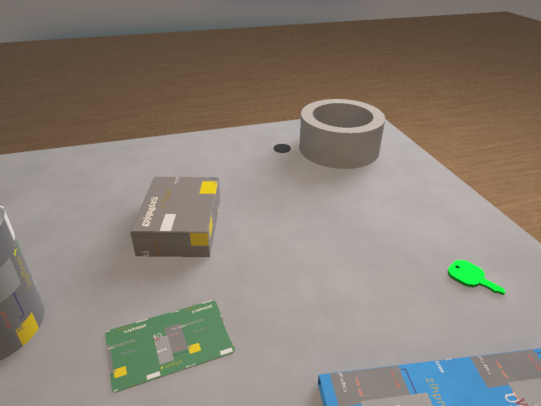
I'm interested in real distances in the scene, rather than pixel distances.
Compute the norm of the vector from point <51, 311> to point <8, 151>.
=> About 96.6 inches
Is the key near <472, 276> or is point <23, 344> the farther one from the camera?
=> The key near <472, 276>
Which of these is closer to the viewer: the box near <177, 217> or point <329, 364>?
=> Point <329, 364>
